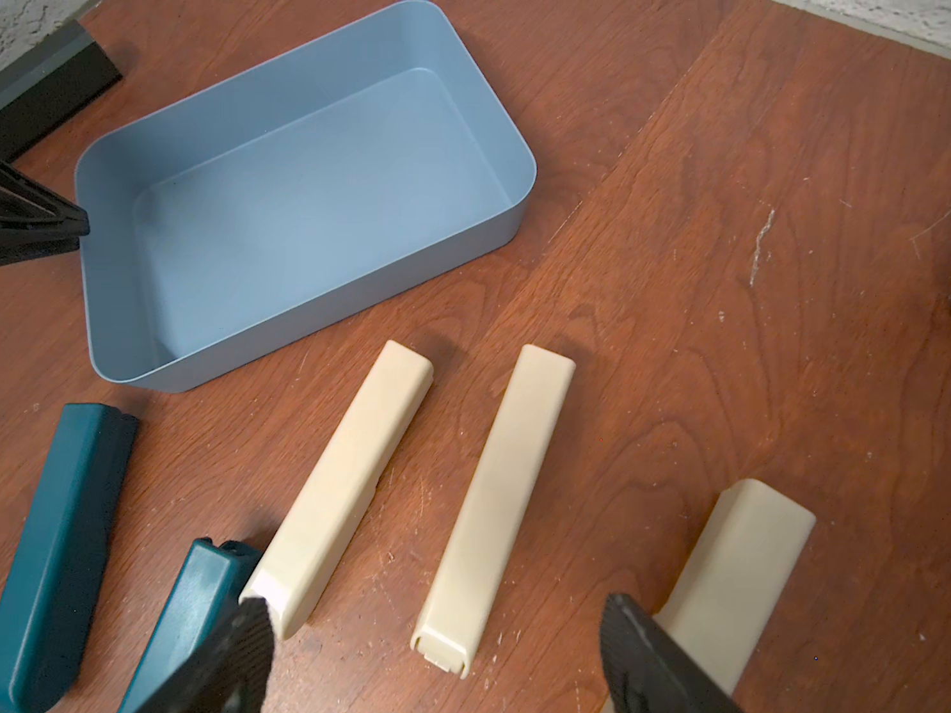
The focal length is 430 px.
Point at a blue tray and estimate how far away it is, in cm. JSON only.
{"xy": [342, 171], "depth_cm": 30.5}
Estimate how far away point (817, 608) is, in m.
0.196
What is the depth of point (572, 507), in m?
0.222
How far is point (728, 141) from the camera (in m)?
0.279
